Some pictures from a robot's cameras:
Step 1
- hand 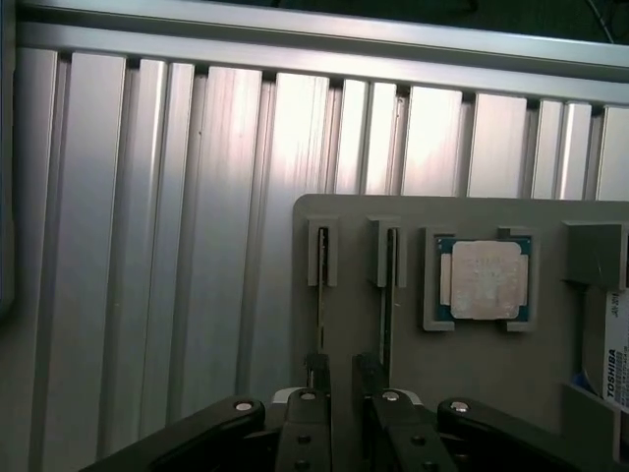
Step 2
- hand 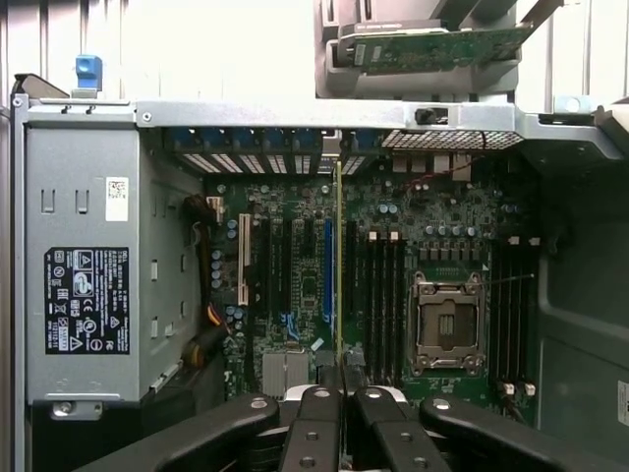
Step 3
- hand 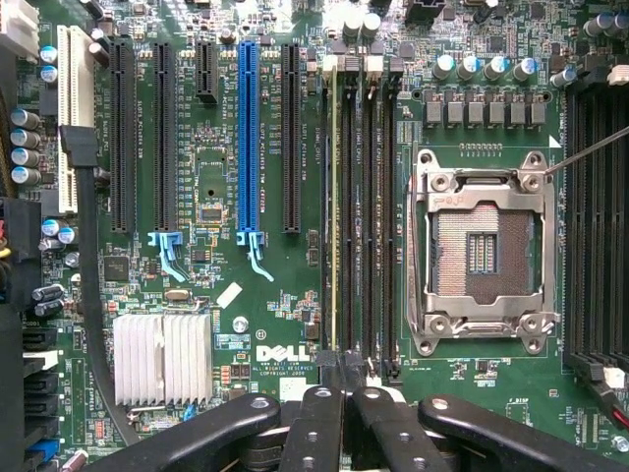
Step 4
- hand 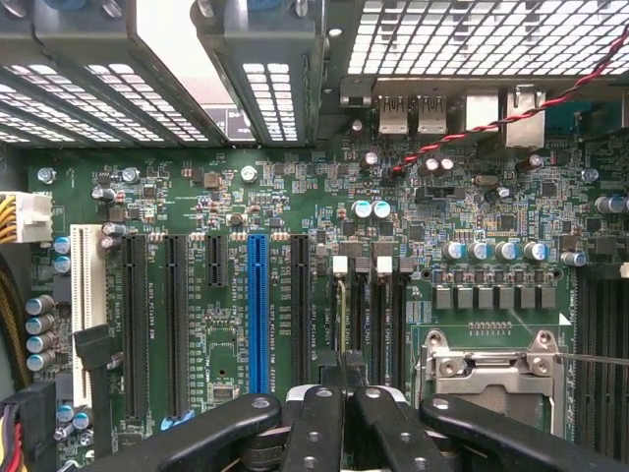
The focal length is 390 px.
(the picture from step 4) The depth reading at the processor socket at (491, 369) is 7.5 in.
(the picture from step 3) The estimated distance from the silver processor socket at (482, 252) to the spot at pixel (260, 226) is 4.4 in.
